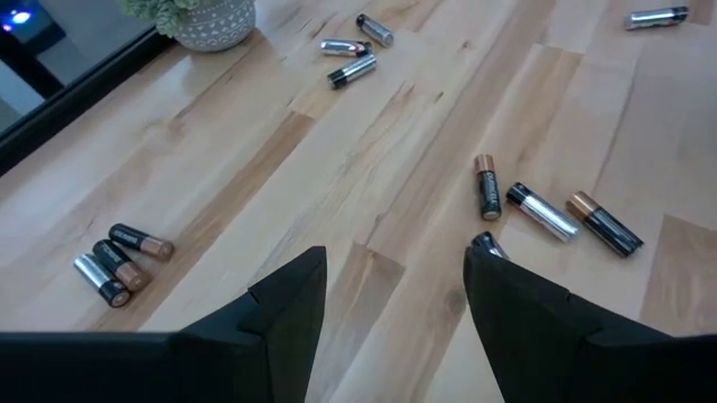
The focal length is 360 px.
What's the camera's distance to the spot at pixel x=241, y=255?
26.1 cm
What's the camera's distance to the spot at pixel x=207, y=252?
26.5 cm
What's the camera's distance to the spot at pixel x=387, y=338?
22.1 cm
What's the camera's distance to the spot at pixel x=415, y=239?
25.5 cm
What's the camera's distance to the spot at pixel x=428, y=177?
28.1 cm
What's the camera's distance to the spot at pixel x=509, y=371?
8.0 cm
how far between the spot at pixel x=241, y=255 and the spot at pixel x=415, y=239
12.5 cm
